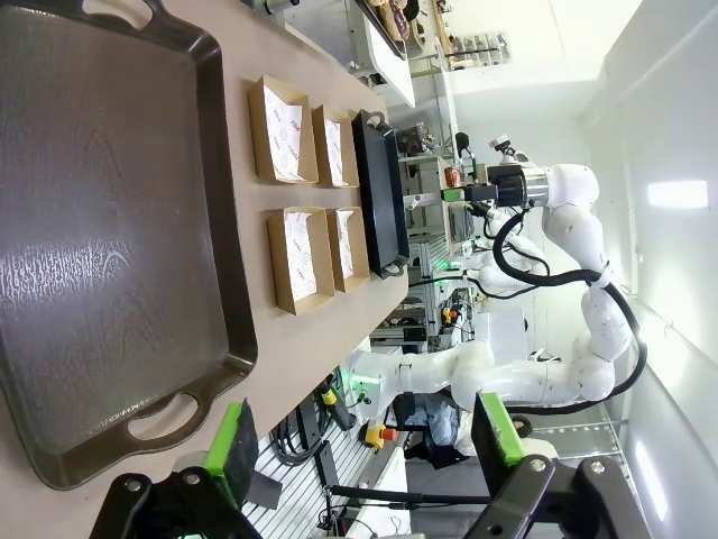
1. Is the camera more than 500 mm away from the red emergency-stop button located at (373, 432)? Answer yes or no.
Yes
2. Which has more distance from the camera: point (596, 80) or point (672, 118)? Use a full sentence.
Of point (672, 118) and point (596, 80), the one sitting further away is point (596, 80).
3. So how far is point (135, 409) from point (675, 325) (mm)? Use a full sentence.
The actual distance between point (135, 409) and point (675, 325) is close to 3571 mm.
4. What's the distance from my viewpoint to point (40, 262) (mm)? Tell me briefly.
Judging by eye, point (40, 262) is 231 mm from the camera.
